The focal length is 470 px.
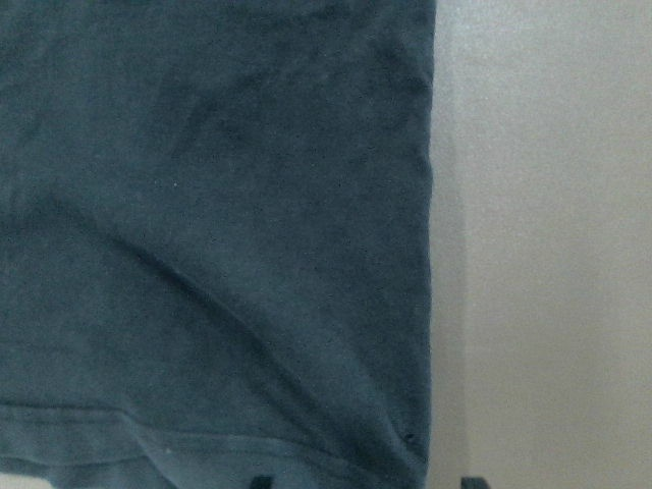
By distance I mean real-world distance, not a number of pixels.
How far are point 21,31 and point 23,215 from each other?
81mm

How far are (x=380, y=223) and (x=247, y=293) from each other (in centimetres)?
5.6

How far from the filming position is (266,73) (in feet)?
0.627

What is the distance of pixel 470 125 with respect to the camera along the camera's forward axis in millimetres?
185

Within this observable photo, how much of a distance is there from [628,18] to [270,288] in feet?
0.580

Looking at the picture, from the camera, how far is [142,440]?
0.171 metres

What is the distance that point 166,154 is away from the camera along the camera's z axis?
18.9cm

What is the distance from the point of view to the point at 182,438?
16.9 centimetres

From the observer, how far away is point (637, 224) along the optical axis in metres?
0.175

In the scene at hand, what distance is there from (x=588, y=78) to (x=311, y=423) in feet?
0.553

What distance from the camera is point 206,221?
18.3 centimetres

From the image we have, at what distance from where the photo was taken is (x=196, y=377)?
6.84 inches

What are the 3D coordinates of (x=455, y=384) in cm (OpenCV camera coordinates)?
(4.7, 5.2, 17.2)

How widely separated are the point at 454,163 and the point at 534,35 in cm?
6.2

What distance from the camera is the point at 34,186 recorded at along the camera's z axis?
7.44 inches

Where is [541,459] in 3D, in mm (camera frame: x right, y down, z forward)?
(76, 77, 166)

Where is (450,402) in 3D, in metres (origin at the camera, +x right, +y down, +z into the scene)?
(0.045, 0.058, 0.171)

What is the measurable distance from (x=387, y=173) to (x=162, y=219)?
0.089 m
